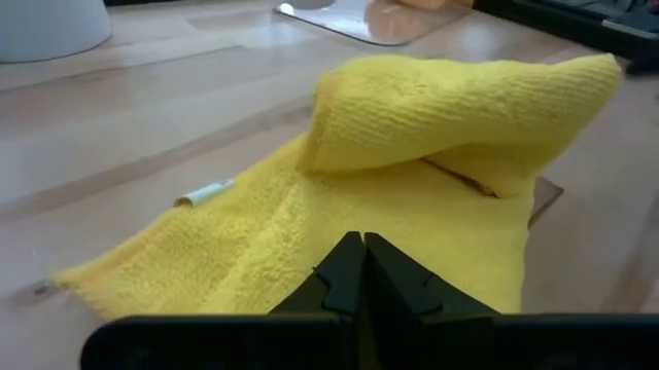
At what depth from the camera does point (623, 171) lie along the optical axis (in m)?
0.187

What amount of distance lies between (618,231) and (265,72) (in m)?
0.218

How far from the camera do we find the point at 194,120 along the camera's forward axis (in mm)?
179

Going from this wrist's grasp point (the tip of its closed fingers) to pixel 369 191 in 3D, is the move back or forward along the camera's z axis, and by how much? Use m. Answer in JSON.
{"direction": "forward", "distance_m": 0.023}

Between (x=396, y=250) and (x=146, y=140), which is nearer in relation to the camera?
(x=396, y=250)

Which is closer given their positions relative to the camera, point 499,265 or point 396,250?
point 396,250

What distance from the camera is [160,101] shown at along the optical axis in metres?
0.190

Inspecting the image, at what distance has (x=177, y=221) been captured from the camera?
4.36 inches

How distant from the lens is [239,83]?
8.44 inches

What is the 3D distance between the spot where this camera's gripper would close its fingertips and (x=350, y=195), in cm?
2.6

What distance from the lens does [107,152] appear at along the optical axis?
15.2 cm

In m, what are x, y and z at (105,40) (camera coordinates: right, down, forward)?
(-0.166, -0.108, 0.242)

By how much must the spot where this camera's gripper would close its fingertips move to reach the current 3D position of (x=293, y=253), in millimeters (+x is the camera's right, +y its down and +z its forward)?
(-22, 2, -2)

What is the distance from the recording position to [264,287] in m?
0.099

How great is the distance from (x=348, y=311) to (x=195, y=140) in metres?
0.137

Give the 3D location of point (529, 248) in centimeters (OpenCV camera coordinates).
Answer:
(8.2, 2.5, 13.7)

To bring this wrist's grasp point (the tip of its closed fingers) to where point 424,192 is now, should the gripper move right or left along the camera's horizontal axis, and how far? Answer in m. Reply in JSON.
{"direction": "right", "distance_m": 0.027}

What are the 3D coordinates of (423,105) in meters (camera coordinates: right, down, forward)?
(0.031, -0.028, 0.113)

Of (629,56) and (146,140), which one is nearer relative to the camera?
(146,140)

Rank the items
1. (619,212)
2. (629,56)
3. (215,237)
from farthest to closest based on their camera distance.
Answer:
(629,56) > (619,212) > (215,237)

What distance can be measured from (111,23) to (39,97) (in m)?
0.123

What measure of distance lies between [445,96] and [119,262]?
0.117m

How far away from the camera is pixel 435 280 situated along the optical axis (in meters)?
0.072

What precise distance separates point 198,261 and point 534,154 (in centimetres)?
12.6

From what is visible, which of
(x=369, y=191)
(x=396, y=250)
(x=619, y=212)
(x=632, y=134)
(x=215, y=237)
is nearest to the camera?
(x=396, y=250)

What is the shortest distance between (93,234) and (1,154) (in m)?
0.071

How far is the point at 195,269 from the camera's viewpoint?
10.2cm
